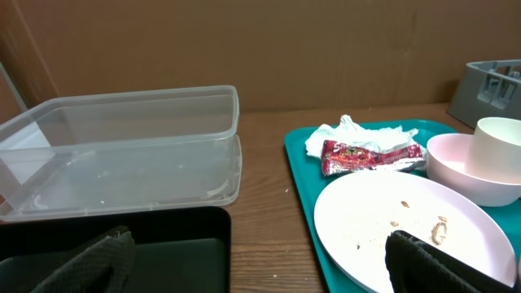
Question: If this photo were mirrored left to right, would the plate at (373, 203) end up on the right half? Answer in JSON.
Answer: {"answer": "no"}

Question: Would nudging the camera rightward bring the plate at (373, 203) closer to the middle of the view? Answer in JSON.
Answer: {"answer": "yes"}

